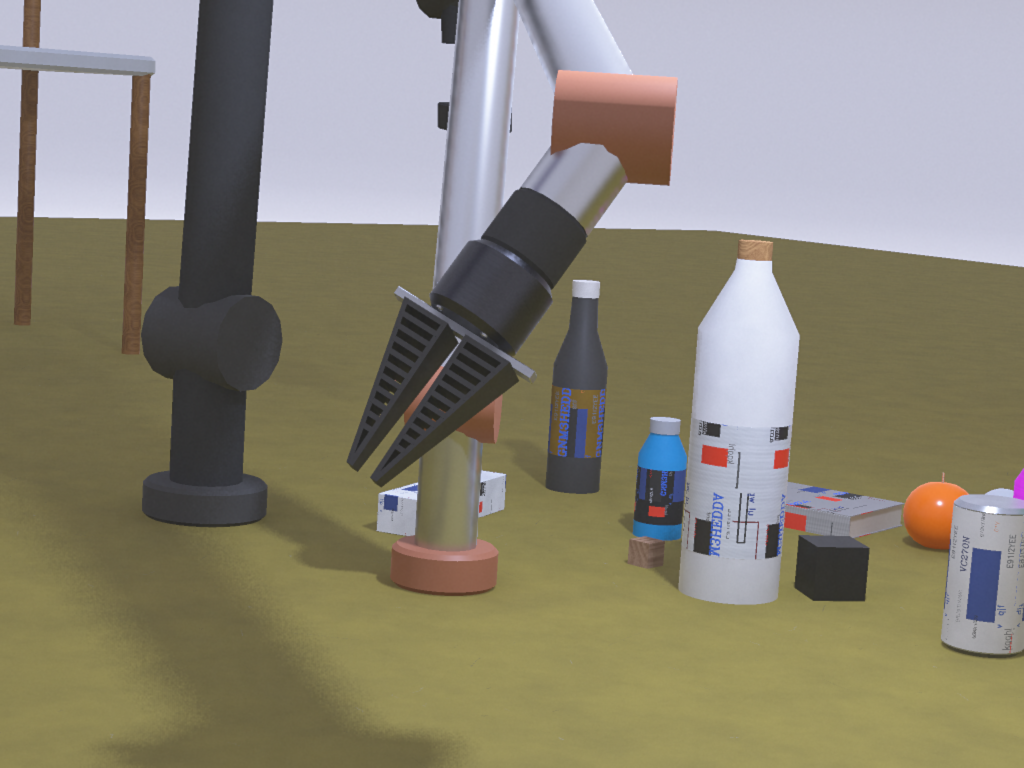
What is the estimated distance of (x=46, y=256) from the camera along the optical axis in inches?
191.09

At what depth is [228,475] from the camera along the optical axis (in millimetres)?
1939

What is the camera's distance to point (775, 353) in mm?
1715

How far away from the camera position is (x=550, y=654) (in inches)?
60.54

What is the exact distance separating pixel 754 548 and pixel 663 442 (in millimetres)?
268

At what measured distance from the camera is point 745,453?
1722 mm

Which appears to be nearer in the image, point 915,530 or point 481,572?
point 481,572

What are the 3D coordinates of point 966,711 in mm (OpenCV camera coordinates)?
(328, 237, 1456)

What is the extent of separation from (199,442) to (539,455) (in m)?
0.62

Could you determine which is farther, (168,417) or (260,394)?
(260,394)

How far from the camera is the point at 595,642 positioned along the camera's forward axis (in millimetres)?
1582

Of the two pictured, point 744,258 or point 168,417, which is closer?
point 744,258

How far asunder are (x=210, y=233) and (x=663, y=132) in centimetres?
74.6

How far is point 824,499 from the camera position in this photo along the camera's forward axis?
6.993ft

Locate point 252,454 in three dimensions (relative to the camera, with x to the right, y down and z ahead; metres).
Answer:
(-0.299, 0.081, 2.323)

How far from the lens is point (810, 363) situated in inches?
142.48

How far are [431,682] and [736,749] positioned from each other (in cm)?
23.5

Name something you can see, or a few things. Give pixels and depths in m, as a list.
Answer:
- bottle (660,482): 1.980 m
